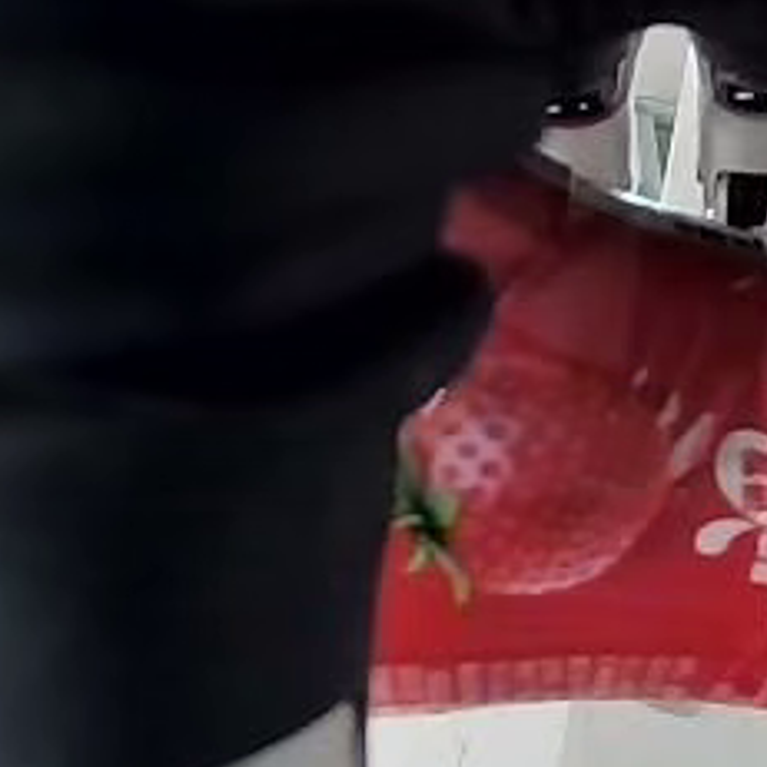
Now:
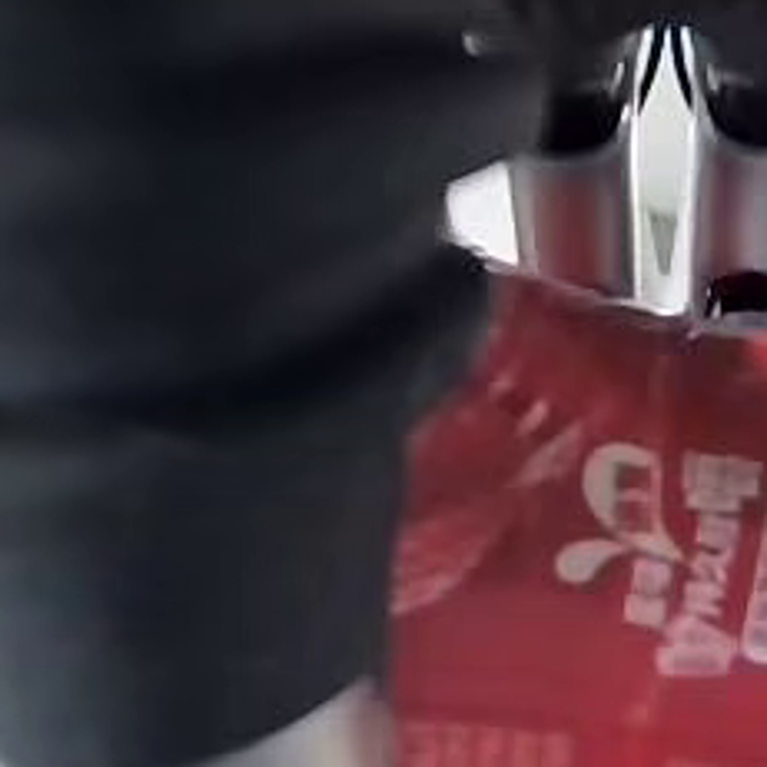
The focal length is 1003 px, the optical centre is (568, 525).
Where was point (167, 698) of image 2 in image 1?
on the gripper
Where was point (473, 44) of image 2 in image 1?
on the gripper
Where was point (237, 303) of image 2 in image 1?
on the gripper
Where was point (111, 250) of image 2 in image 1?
on the gripper
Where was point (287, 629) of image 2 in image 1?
on the gripper
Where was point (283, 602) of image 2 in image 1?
on the gripper
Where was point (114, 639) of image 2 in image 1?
on the gripper
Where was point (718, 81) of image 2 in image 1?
on the gripper
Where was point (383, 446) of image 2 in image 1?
on the gripper
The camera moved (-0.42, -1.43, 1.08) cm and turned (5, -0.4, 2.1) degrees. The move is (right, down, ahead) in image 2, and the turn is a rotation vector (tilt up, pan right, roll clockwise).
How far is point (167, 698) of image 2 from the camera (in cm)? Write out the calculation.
Match in image 1: it moves with the camera, so can't triangulate
Depth ≈ 6.2 cm
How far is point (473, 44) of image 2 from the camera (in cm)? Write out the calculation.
Match in image 1: it moves with the camera, so can't triangulate
Depth ≈ 5.5 cm
